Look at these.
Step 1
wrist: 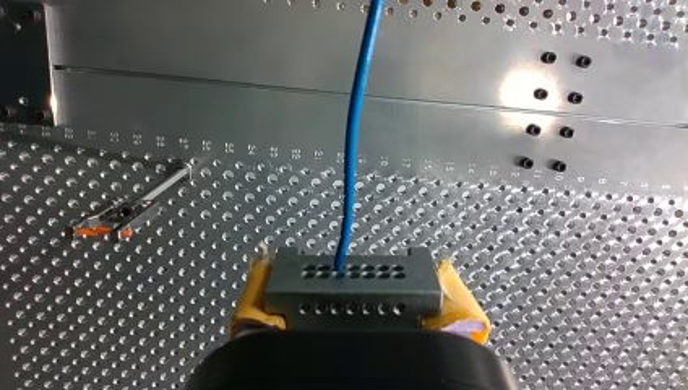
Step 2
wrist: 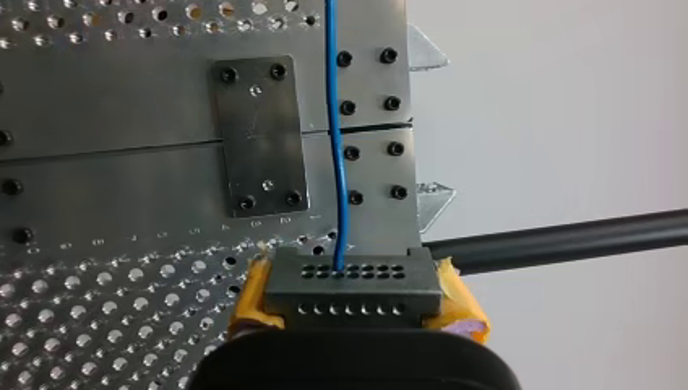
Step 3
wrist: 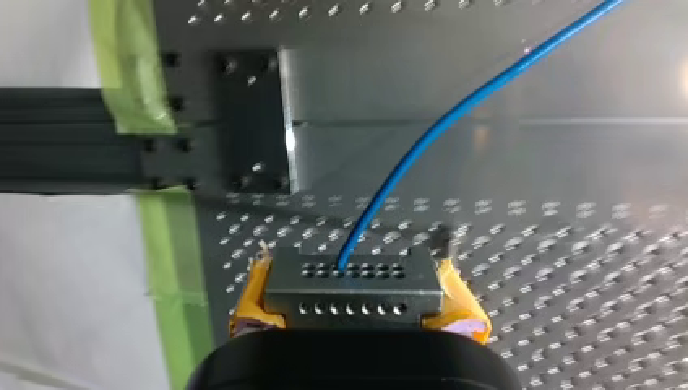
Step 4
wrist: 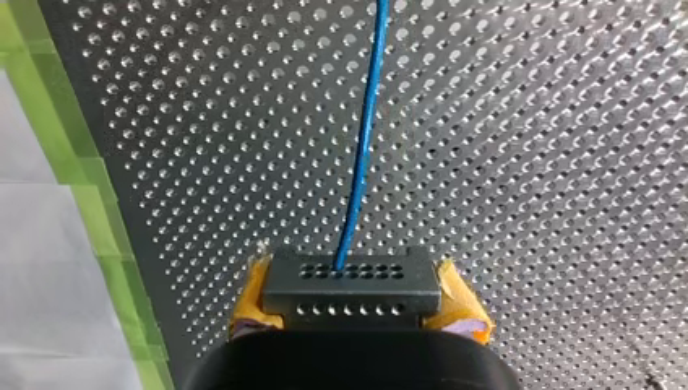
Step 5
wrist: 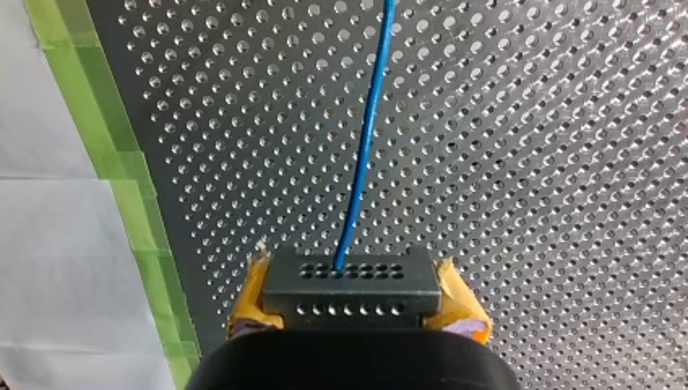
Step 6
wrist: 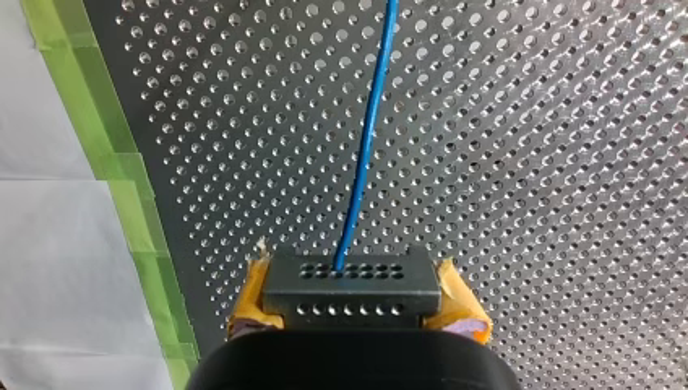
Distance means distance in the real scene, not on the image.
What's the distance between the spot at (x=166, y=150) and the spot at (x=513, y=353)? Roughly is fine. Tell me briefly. That's roughly 411 mm.
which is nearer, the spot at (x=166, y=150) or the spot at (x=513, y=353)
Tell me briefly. Looks like the spot at (x=166, y=150).
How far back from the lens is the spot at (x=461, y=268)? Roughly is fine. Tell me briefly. Roughly 481 mm from the viewpoint.
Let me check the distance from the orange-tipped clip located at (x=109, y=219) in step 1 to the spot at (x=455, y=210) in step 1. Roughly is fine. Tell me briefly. Around 290 mm.
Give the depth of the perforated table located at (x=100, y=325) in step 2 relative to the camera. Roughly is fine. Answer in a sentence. The perforated table located at (x=100, y=325) in step 2 sits about 324 mm away.
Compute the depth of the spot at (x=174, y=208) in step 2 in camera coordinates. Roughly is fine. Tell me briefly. The depth is 317 mm.
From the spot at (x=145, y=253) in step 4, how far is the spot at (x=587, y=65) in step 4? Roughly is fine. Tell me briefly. 433 mm
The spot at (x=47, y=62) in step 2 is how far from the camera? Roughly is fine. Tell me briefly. 295 mm or so.
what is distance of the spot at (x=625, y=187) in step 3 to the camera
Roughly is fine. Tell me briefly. Its depth is about 292 mm.
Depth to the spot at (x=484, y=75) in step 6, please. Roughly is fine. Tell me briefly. It's roughly 383 mm from the lens.
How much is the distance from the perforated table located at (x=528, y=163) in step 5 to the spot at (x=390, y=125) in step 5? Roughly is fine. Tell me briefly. About 123 mm.
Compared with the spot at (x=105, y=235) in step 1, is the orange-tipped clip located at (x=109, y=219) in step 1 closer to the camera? yep
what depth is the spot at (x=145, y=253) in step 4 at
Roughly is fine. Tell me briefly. 492 mm from the camera.
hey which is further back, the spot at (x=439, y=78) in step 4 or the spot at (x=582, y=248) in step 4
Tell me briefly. The farther one is the spot at (x=582, y=248) in step 4.
